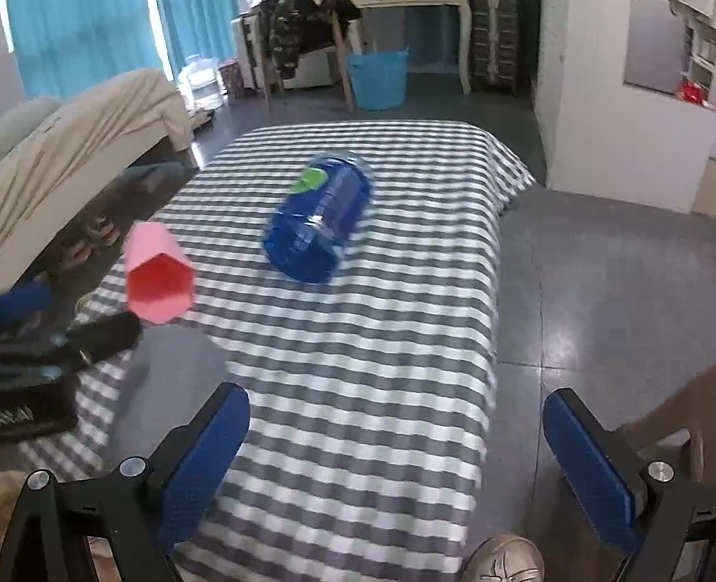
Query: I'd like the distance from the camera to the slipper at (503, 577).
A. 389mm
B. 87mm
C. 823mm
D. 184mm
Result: A
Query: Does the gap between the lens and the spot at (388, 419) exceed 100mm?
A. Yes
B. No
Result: A
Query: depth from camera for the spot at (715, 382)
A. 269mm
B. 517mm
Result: A
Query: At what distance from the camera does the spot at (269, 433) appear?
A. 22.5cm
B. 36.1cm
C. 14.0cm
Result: A
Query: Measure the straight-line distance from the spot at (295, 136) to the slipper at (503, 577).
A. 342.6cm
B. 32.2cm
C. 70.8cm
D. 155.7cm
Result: C
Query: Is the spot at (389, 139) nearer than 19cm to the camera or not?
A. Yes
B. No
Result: B
